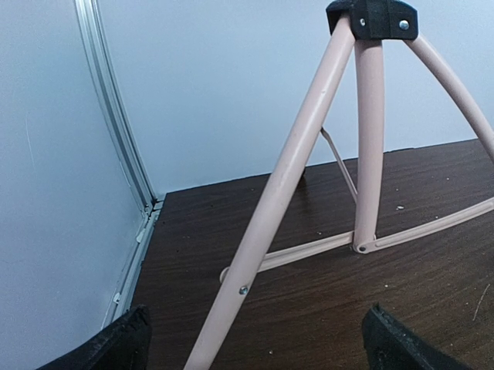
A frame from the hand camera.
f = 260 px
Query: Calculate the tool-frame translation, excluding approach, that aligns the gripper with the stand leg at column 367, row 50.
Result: Shift 66 millimetres to the right and 110 millimetres up.
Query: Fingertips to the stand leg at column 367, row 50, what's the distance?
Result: That's about 158 millimetres.
